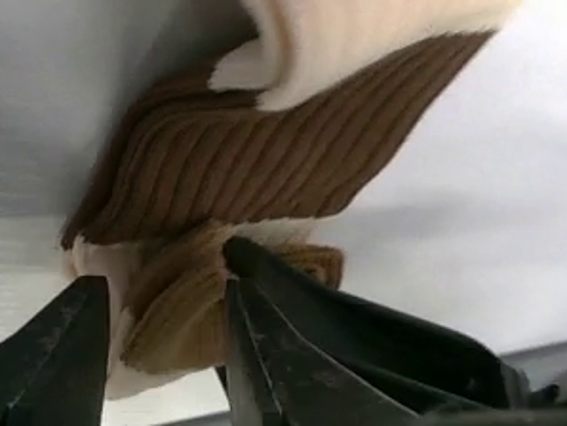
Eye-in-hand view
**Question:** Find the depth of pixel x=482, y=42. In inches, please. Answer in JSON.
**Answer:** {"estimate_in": 7}

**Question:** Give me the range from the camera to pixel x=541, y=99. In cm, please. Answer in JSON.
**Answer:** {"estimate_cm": 22}

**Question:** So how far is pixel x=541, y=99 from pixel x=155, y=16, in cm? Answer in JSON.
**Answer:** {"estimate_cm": 14}

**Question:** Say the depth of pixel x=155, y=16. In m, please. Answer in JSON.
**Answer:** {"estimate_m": 0.12}

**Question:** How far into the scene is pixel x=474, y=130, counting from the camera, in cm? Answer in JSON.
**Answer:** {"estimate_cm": 22}

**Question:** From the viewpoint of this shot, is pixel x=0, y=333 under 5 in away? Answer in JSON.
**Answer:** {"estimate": false}

